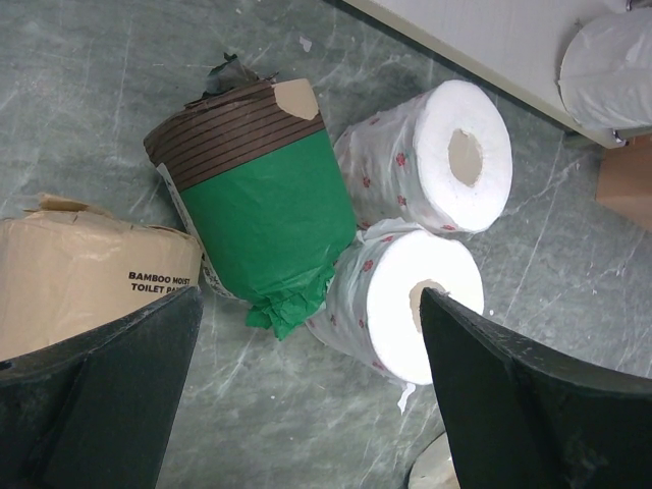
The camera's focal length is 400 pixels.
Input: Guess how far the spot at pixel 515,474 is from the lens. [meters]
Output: approx. 0.08 meters
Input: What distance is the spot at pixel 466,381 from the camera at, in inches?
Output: approx. 4 inches
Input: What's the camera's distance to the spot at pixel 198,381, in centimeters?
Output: approx. 32 centimeters
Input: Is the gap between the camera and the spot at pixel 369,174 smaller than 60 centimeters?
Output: yes
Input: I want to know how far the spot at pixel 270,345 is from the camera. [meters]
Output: approx. 0.35 meters
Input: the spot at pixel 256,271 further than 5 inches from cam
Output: yes
